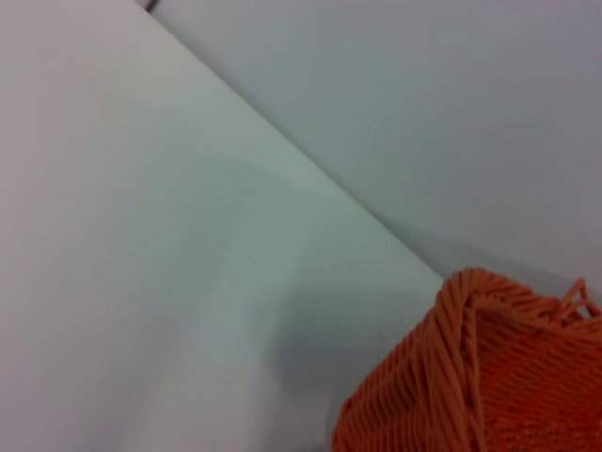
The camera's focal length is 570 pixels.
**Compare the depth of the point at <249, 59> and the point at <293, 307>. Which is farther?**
the point at <249, 59>

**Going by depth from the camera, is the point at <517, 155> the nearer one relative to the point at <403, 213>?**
yes

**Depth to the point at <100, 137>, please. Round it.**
27 centimetres

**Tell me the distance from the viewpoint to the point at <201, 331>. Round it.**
26 centimetres

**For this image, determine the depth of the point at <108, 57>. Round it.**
30 centimetres

